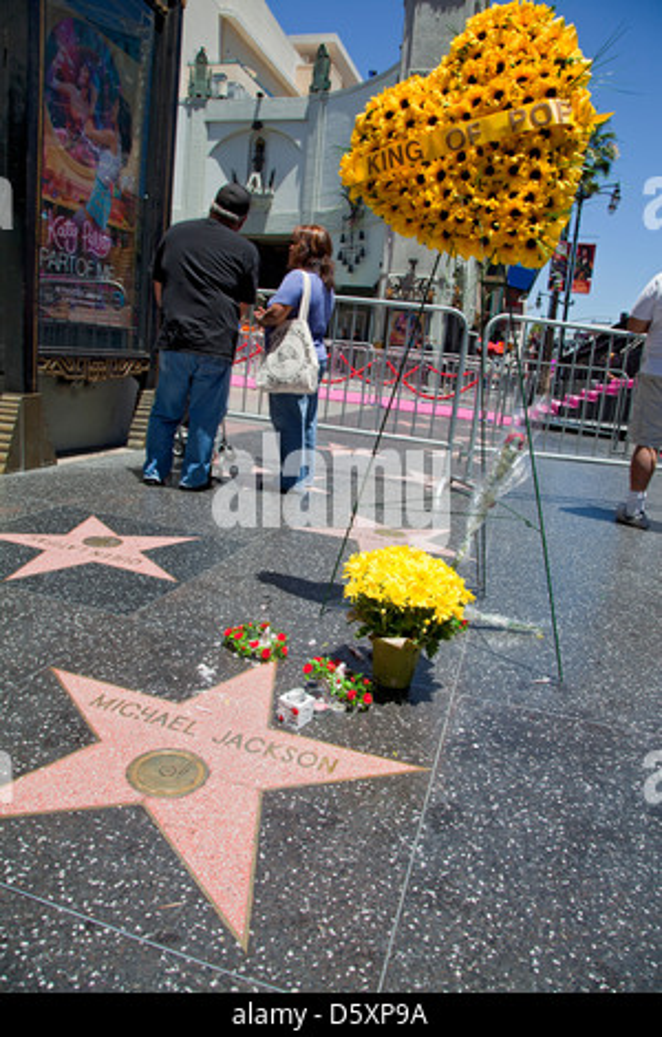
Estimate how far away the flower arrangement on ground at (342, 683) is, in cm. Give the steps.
Edges: (307, 661), (371, 704)
True size ≈ 26.2 cm
Size in pixels = √((371 − 307)² + (704 − 661)²) = 77 px
Focal length ≈ 730 px
Depth = focal length × true size / size in pixels = 730 × 26.2 / 77 = 248.4 cm
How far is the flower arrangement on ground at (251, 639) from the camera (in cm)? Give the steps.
Edges: (222, 642), (287, 642)
True size ≈ 24.0 cm
Size in pixels = 287 − 222 = 65 px
Depth = focal length × true size / size in pixels = 730 × 24.0 / 65 = 269.5 cm
